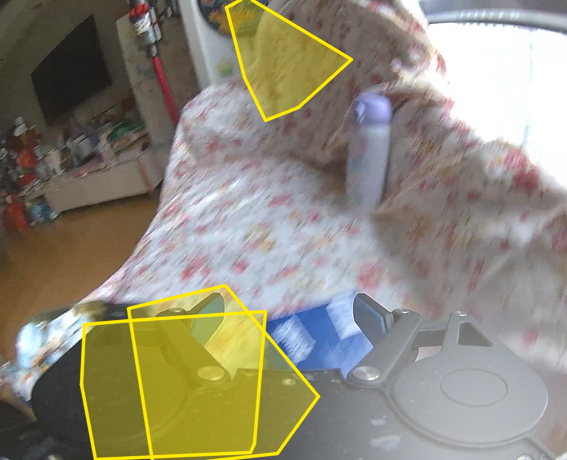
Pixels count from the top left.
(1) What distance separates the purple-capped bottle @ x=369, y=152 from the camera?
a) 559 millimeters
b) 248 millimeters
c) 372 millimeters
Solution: c
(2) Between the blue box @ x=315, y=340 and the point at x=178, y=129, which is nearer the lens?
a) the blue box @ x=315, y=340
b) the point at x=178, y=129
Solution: a
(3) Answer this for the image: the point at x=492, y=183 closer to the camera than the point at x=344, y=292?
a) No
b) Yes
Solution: b
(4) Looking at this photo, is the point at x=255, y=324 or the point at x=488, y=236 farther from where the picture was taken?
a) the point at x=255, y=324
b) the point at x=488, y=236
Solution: a
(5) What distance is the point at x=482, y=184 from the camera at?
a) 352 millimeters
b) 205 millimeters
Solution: b
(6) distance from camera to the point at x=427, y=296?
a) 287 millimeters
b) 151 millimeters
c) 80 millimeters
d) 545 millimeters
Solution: a
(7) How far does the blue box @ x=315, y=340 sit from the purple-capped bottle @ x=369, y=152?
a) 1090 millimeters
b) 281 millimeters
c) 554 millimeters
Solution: b
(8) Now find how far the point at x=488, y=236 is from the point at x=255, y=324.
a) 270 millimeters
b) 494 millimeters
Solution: a
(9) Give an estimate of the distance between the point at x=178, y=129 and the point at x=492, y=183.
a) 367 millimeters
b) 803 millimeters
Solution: b
